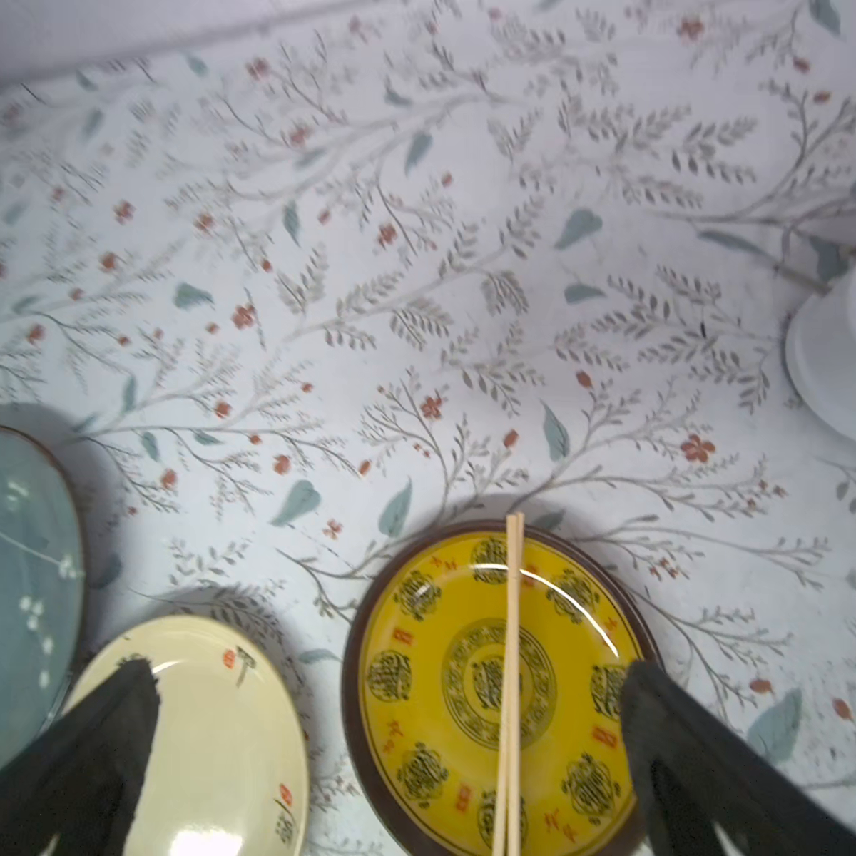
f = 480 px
If the camera rolled a full turn around its lens axis, which side of the image would the round cream plate at (226,789) be on, right or left?
left
If the round cream plate at (226,789) were slid straight up to the top edge of the photo, would it still be in the left half?
yes
